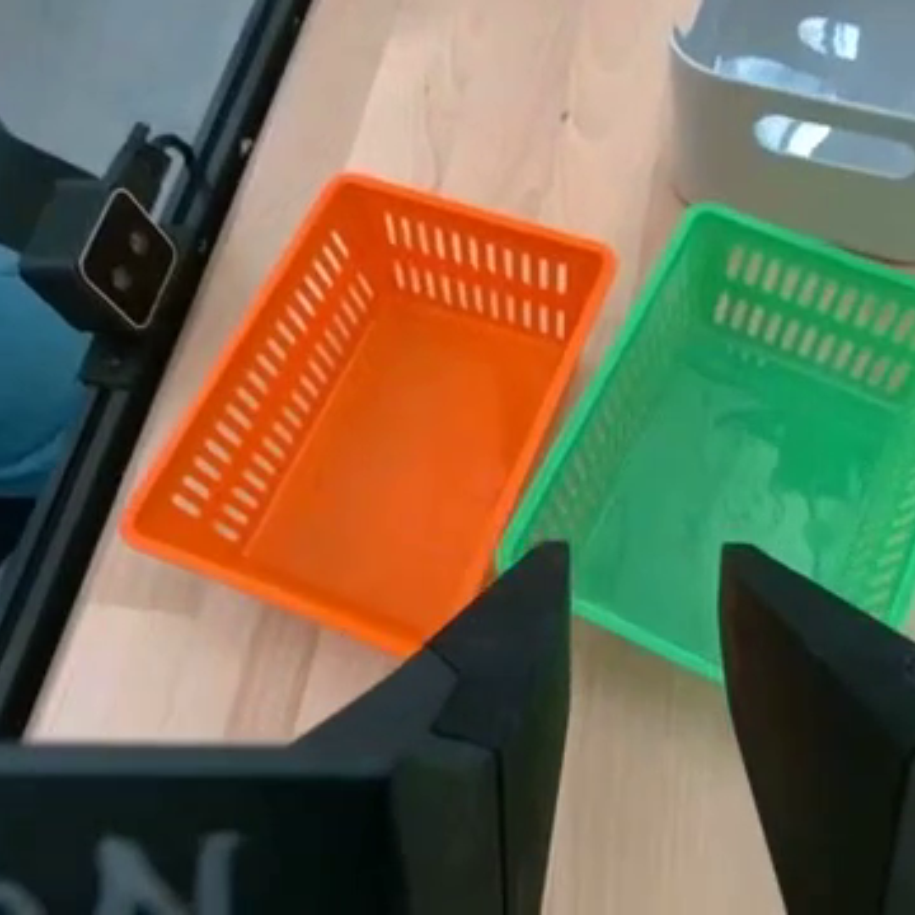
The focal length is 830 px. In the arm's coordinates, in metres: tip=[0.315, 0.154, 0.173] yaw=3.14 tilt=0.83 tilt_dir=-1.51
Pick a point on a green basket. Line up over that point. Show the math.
Green basket: pixel (771, 428)
Going straight down, the gripper lands at: (634, 763)
Error right in the image ≈ 0.057 m
Error up in the image ≈ 0.120 m
Image right, in the arm's axes = (cos(yaw), sin(yaw)) = (cos(3.14), sin(3.14)) = (-1.000, 0.002)
Image up, in the arm's axes = (-sin(yaw), cos(yaw)) = (-0.002, -1.000)
Move = error right · image right + error up · image up = 0.057 · (-1.000, 0.002) + 0.120 · (-0.002, -1.000) = (-0.057, -0.120) m
Goal = tip + move = (0.315, 0.154) + (-0.057, -0.120) = (0.258, 0.034) m
Length of the move = √((-0.057)² + (-0.120)²) = 0.133 m
Already lined up (within 0.02 m)? 0.133 ≥ 0.02, so no
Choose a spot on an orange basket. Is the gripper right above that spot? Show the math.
Orange basket: pixel (336, 479)
Going straight down, the gripper lands at: (634, 763)
Error right in the image ≈ -0.109 m
Error up in the image ≈ 0.102 m
Image right, in the arm's axes = (cos(yaw), sin(yaw)) = (cos(3.14), sin(3.14)) = (-1.000, 0.002)
Image up, in the arm's axes = (-sin(yaw), cos(yaw)) = (-0.002, -1.000)
Move = error right · image right + error up · image up = -0.109 · (-1.000, 0.002) + 0.102 · (-0.002, -1.000) = (0.109, -0.102) m
Goal = tip + move = (0.315, 0.154) + (0.109, -0.102) = (0.424, 0.052) m
Length of the move = √(0.109² + (-0.102)²) = 0.149 m
Lined up (within 0.02 m)? 0.149 ≥ 0.02, so no
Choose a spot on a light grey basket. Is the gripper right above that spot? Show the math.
Light grey basket: pixel (906, 90)
Going straight down, the gripper lands at: (634, 763)
Error right in the image ≈ 0.138 m
Error up in the image ≈ 0.293 m
Image right, in the arm's axes = (cos(yaw), sin(yaw)) = (cos(3.14), sin(3.14)) = (-1.000, 0.002)
Image up, in the arm's axes = (-sin(yaw), cos(yaw)) = (-0.002, -1.000)
Move = error right · image right + error up · image up = 0.138 · (-1.000, 0.002) + 0.293 · (-0.002, -1.000) = (-0.139, -0.293) m
Goal = tip + move = (0.315, 0.154) + (-0.139, -0.293) = (0.176, -0.139) m
Length of the move = √((-0.139)² + (-0.293)²) = 0.324 m
Lined up (within 0.02 m)? 0.324 ≥ 0.02, so no
